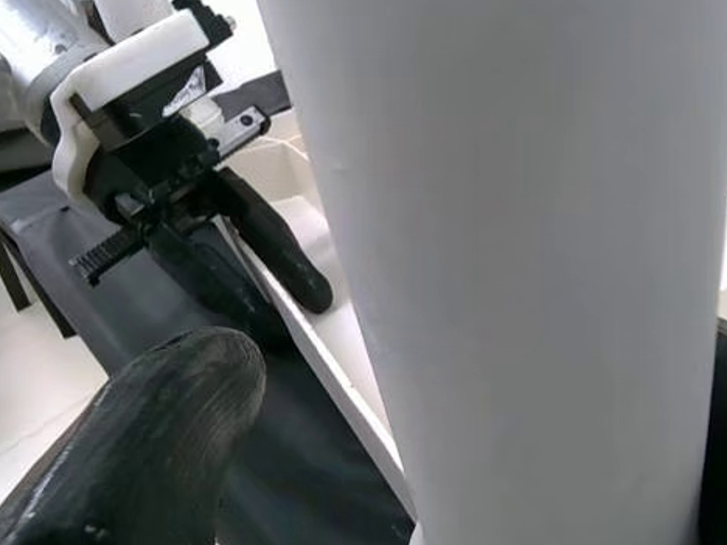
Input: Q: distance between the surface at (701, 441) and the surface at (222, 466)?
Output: 5.6 centimetres.
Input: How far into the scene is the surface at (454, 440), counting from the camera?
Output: 6.1 centimetres.
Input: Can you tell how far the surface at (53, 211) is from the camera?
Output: 49.3 centimetres.
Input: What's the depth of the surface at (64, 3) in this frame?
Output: 29.6 centimetres.
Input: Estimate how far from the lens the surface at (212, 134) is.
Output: 28.4 centimetres.
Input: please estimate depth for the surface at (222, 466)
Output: 8.0 centimetres.
